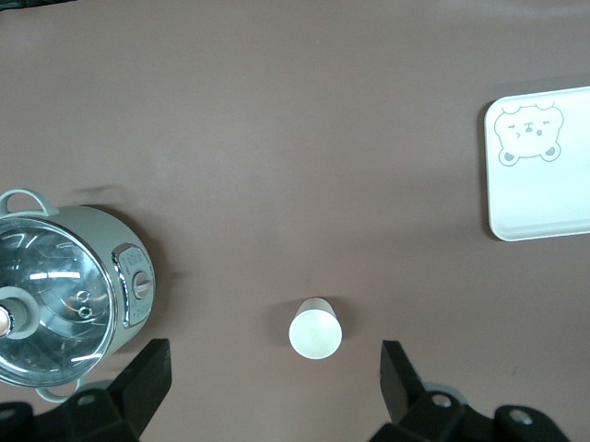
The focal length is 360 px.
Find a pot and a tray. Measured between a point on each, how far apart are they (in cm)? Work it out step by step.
Pot: pixel (78, 283), depth ≈ 51.0 cm
Tray: pixel (537, 133), depth ≈ 54.1 cm
Offset across the image ≈ 71.8 cm
Depth offset = 54.1 − 51.0 = 3.1 cm
Distance = √(offset across the image² + depth offset²) = √(71.8² + 3.1²) = 71.9 cm
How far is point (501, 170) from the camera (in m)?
0.552
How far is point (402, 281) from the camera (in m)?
0.586
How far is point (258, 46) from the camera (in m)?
0.547
